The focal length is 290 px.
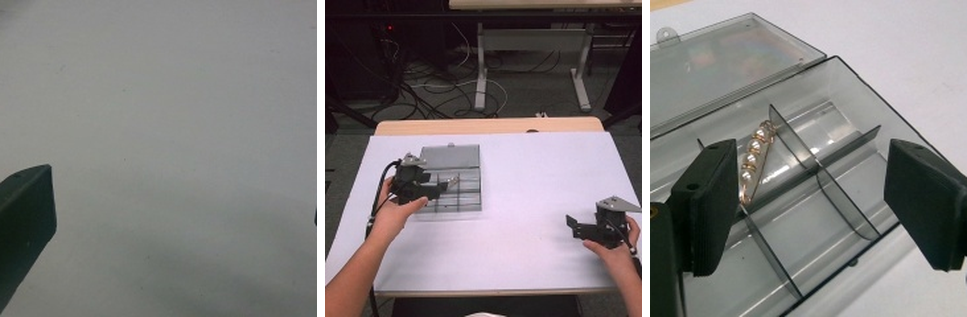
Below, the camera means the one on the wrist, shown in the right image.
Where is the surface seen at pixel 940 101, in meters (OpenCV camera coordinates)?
(0.122, -0.054, 0.273)

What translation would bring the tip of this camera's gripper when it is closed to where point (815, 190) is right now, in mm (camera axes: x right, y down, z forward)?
(1, 21, 95)

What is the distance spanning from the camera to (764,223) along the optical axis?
0.626 ft

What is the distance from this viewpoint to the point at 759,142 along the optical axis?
0.204 m

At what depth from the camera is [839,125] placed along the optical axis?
0.241 meters

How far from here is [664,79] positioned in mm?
240

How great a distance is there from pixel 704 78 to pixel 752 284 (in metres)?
0.174

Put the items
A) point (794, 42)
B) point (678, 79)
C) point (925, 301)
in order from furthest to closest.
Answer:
point (794, 42) > point (678, 79) > point (925, 301)

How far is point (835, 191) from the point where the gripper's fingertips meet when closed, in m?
0.085

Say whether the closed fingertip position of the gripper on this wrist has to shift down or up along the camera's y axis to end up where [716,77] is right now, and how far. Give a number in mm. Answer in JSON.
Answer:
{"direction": "up", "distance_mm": 74}

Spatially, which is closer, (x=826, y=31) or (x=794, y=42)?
(x=794, y=42)

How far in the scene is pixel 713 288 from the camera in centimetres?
16.7

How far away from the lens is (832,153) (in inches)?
8.05

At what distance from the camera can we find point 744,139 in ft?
0.728

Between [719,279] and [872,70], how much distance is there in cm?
22.5

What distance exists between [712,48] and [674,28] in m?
0.050

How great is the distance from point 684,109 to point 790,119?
0.283ft

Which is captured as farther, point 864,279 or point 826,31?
point 826,31

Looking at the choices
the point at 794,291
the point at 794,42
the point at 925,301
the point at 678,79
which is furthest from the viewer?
the point at 794,42

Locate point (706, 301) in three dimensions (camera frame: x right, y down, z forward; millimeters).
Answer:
(-60, 84, 163)

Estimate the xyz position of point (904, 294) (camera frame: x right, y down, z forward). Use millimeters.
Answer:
(60, 86, 183)

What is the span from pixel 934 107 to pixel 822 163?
0.132 m

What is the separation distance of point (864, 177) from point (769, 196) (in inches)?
2.90

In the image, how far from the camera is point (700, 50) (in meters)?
0.262

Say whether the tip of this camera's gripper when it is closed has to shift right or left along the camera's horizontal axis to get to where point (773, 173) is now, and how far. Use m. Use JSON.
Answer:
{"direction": "left", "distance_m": 0.030}

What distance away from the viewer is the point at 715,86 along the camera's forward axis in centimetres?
24.4
